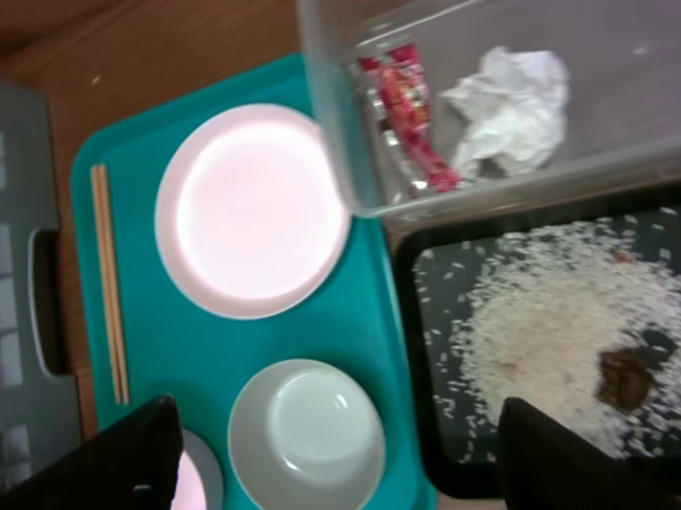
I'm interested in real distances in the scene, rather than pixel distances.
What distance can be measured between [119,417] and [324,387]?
0.215m

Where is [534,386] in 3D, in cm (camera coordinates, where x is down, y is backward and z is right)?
(9.5, -33.4, 14.0)

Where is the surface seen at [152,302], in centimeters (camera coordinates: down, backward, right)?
(4.6, -44.2, -18.1)

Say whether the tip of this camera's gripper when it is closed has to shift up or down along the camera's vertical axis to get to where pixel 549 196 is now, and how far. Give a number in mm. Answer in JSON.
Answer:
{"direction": "up", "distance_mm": 76}

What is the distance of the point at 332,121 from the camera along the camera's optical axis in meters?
0.298

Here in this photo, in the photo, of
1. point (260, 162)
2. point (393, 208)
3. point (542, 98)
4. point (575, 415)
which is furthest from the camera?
point (260, 162)

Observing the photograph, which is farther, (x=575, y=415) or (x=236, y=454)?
(x=236, y=454)

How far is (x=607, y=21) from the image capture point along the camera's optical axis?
337mm

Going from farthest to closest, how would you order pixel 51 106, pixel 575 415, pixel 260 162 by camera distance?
pixel 51 106 > pixel 260 162 > pixel 575 415

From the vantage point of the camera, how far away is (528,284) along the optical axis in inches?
13.45

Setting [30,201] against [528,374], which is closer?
[528,374]

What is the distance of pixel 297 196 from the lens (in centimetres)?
40.0

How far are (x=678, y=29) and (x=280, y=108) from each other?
0.302 metres

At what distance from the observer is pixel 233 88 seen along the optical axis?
42.3 cm

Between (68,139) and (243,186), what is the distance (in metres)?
0.233

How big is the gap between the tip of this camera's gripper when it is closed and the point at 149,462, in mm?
36

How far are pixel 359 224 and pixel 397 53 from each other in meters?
0.141

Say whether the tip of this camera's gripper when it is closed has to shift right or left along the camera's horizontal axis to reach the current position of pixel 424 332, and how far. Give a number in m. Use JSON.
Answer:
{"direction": "right", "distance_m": 0.067}

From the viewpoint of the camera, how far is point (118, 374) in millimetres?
444

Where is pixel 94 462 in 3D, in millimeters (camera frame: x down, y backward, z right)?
(30, -65, -35)

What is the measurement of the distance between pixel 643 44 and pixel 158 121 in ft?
1.364

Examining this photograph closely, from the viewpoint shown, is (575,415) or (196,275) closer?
(575,415)

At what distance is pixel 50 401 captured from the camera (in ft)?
1.426

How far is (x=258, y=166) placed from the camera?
1.358 feet

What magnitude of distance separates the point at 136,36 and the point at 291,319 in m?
0.346

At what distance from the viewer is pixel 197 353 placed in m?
0.422

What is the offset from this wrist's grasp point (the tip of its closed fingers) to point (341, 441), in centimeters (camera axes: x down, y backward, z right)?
(11.6, -27.6, 0.2)
